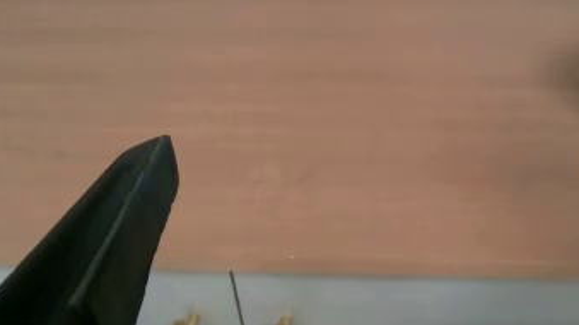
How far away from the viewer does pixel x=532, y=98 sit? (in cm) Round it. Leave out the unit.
55
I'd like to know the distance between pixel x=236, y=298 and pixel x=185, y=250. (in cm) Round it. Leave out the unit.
6
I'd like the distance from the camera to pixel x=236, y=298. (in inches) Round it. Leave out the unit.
17
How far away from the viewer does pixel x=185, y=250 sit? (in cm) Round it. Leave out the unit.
42
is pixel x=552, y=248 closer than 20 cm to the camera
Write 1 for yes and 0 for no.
0
